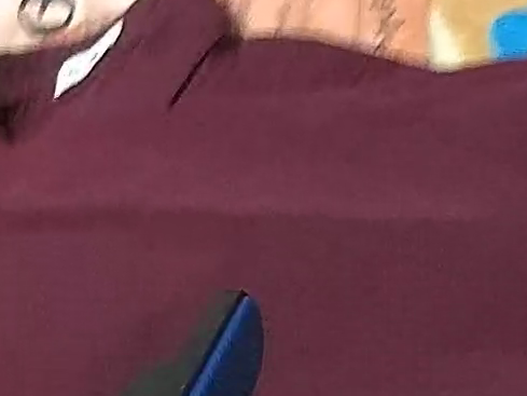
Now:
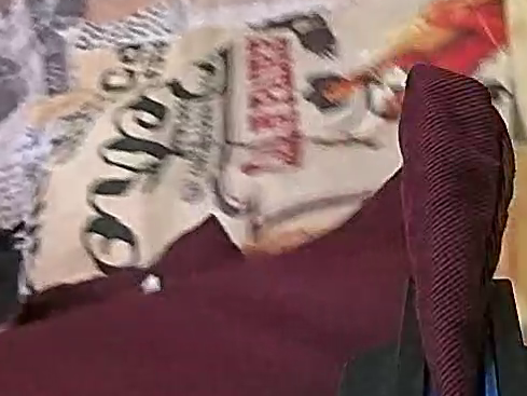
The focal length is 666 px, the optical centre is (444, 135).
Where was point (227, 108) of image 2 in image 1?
out of view
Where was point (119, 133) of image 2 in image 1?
out of view
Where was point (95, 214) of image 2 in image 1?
out of view
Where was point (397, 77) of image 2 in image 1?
out of view
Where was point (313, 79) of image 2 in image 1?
out of view
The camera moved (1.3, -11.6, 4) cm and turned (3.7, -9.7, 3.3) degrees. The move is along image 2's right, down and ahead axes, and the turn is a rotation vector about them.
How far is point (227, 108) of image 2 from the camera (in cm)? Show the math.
Match in image 1: out of view, so can't triangulate
Estimated depth ≈ 49.5 cm
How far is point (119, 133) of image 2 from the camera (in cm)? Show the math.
Match in image 1: out of view, so can't triangulate
Estimated depth ≈ 47.3 cm
